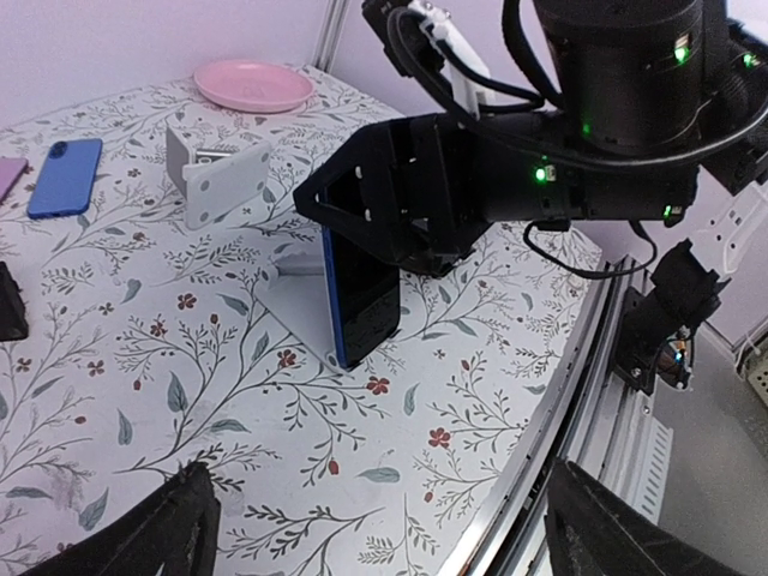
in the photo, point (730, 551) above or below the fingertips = below
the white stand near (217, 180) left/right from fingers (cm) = 15.0 left
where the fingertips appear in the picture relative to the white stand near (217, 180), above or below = below
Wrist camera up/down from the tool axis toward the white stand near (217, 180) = up
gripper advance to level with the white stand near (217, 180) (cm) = 29.0
